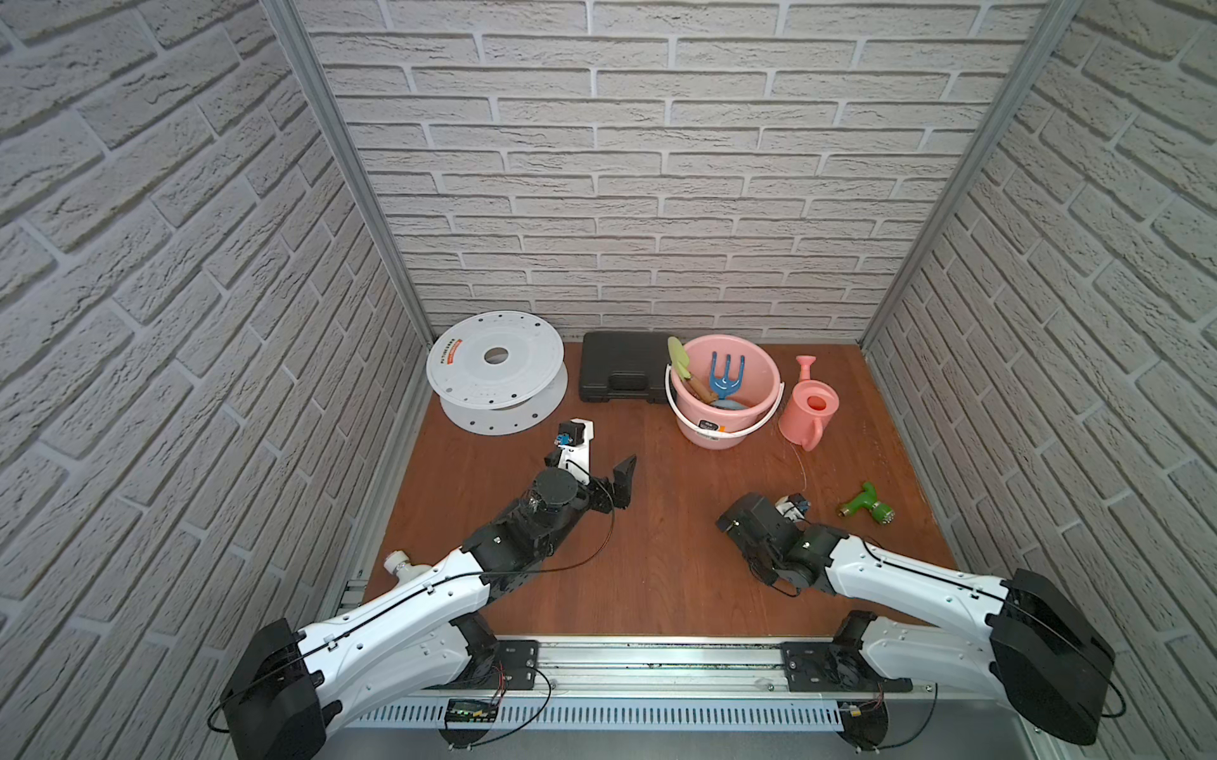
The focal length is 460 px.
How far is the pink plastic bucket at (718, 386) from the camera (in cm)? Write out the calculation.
Opposite edges: (677, 427), (759, 345)
Actual span ≈ 24.7 cm
Span in the image = sqrt((759 - 677)^2 + (427 - 345)^2) = 116 px
Distance from the camera = focal length * actual span / span in the image = 460 * 24.7 / 116 = 97.9 cm
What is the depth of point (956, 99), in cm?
81.5
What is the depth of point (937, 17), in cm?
72.3
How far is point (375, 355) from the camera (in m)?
1.009
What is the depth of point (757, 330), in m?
1.257
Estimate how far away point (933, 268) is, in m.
1.012
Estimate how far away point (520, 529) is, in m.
0.588
